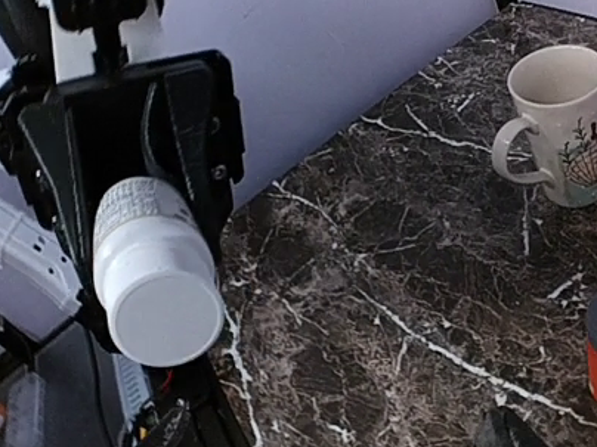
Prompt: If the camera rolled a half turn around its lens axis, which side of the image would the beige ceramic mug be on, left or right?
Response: left

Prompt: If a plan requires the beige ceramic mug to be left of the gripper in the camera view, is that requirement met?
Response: no

